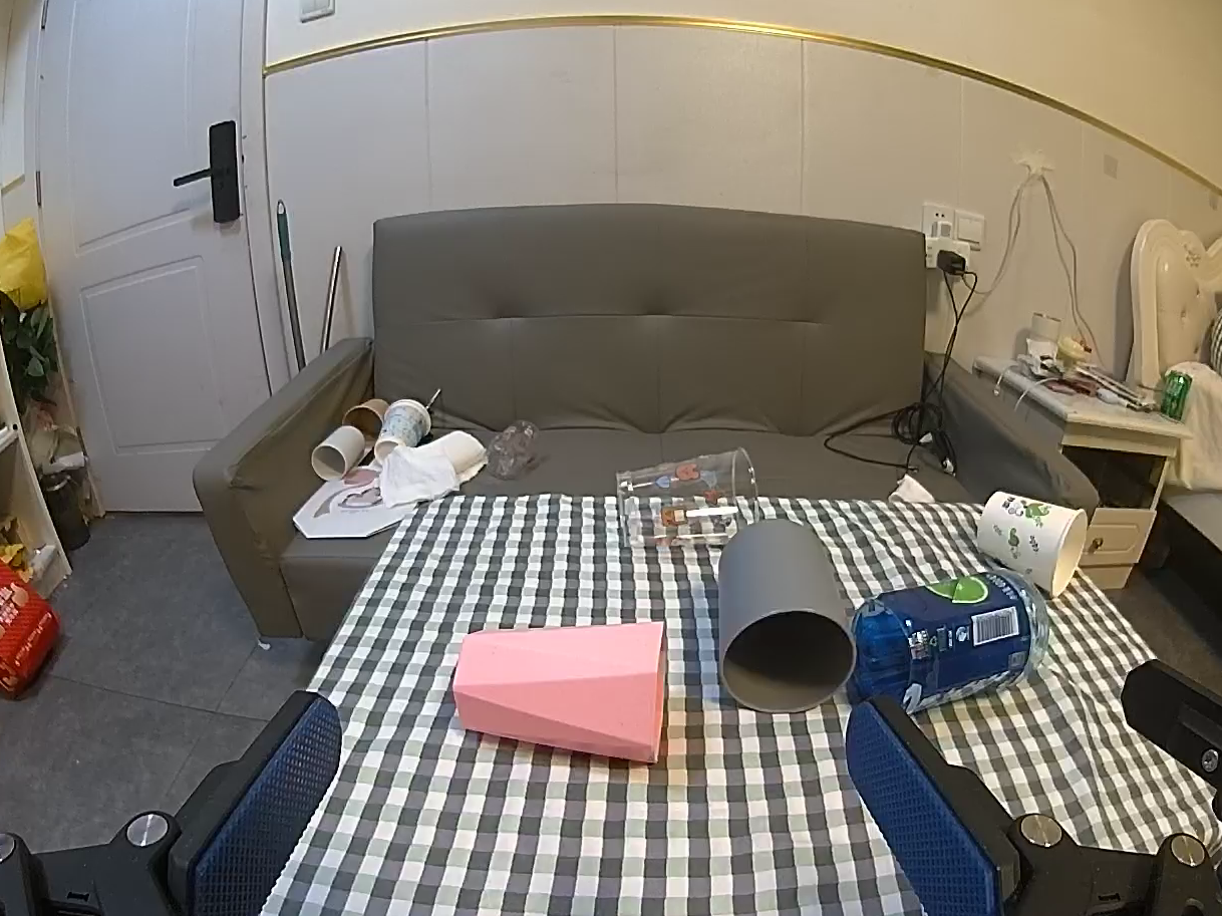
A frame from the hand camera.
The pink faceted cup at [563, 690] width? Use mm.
57 mm

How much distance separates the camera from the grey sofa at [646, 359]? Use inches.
46.1 in

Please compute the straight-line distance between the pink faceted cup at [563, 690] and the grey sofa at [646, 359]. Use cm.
99.2 cm

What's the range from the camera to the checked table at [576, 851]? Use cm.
24.1 cm

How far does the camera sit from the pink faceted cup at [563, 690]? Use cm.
26.6 cm

